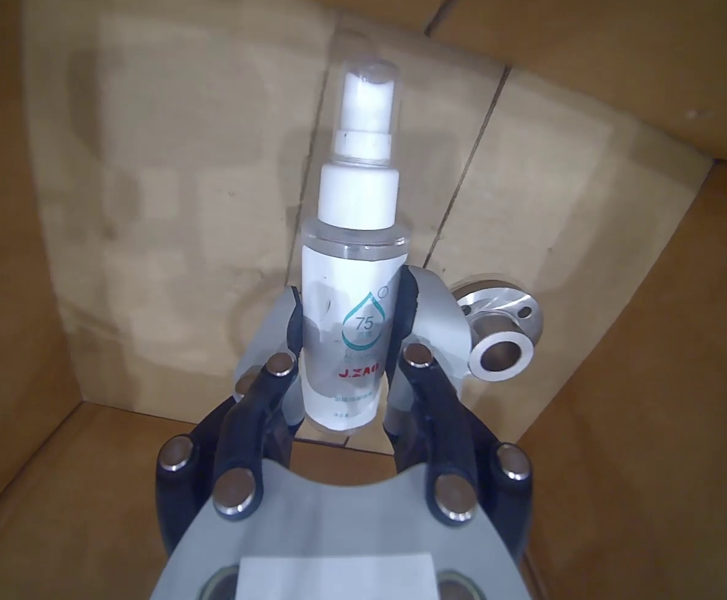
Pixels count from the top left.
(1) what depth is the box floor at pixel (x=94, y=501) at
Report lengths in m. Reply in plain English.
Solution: Around 0.133 metres.
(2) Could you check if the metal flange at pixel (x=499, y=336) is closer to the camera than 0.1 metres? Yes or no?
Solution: No.
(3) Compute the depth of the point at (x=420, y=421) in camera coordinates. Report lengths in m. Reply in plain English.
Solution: It's 0.072 metres away.
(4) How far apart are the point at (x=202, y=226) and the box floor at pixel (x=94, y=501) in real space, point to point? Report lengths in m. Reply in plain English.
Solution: Looks like 0.148 metres.
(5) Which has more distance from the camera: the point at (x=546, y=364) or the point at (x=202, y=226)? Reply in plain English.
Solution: That's the point at (x=546, y=364).
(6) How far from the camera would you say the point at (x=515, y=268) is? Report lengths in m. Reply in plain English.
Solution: About 0.137 metres.
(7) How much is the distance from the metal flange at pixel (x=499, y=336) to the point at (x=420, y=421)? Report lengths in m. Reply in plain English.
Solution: It's about 0.073 metres.
